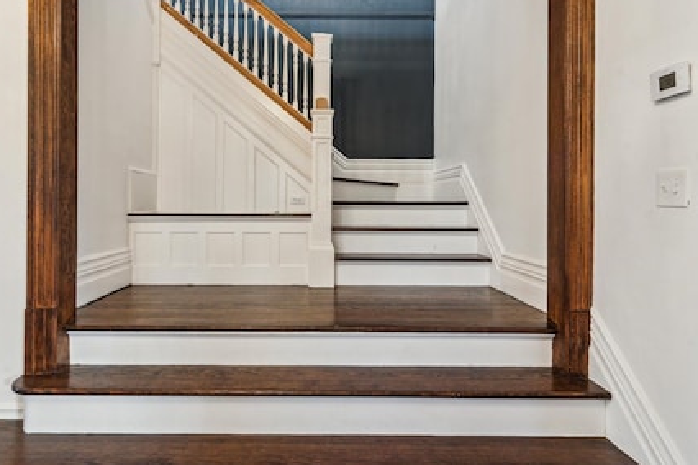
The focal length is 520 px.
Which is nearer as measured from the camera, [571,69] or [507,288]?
[571,69]

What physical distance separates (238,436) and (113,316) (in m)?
0.77

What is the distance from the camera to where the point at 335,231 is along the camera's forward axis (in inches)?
128

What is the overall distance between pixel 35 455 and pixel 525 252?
2.18 meters

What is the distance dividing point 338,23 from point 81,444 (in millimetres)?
4149

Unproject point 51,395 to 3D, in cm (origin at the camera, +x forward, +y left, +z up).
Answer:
(178, 103, -56)

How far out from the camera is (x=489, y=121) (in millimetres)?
3063

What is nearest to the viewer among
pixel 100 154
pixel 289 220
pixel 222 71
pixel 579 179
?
pixel 579 179

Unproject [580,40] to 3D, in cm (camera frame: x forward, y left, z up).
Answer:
(194, -87, 73)

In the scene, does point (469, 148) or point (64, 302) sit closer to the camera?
point (64, 302)

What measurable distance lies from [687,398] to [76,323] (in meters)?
2.08

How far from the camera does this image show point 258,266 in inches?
121

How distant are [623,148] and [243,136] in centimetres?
251

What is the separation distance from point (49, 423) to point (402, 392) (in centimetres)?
123

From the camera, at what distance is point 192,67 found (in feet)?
11.7

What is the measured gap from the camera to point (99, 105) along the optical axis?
7.97 ft

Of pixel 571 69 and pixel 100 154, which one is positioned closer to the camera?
pixel 571 69

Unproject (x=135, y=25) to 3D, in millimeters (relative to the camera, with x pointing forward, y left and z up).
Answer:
(3067, 1344, 1303)

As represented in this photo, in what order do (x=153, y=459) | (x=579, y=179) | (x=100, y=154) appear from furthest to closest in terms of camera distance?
(x=100, y=154), (x=579, y=179), (x=153, y=459)

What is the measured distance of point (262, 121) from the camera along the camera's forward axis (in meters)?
3.61

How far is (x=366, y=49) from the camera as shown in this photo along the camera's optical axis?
4.78m

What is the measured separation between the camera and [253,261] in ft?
10.1

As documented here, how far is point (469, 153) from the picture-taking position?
11.4ft
